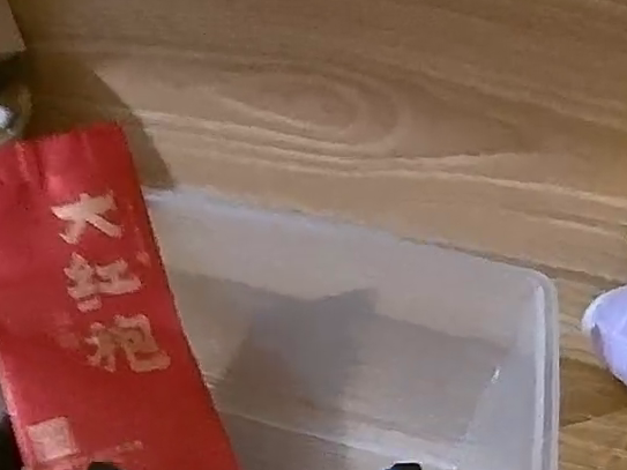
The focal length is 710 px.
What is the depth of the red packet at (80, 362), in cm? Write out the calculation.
True size ≈ 5.5 cm
Edge pixels: (2, 390), (181, 328)
Size in pixels = √((181 - 2)² + (390 - 328)²) = 189 px
Distance = focal length × true size / size in pixels = 710 × 5.5 / 189 = 20.7 cm
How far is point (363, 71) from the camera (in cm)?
29.1
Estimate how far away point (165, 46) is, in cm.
31.0
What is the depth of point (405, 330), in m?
0.22
